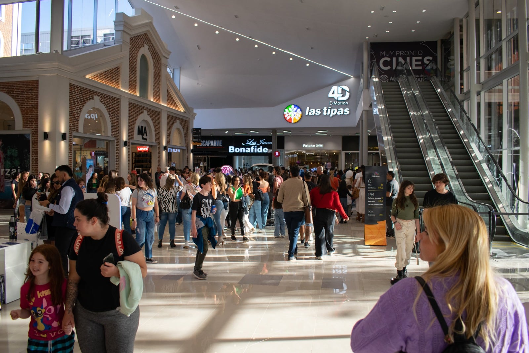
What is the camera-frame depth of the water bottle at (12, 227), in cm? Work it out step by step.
Edges: (12, 215), (13, 240)
Actual size parallel to the image plane ≈ 35.5 cm
Size in the image = √((13 − 12)² + (240 − 215)²) = 25 px
Focal length ≈ 410 px
Depth = focal length × actual size ÷ size in the image = 410 × 35.5 ÷ 25 = 582.2 cm
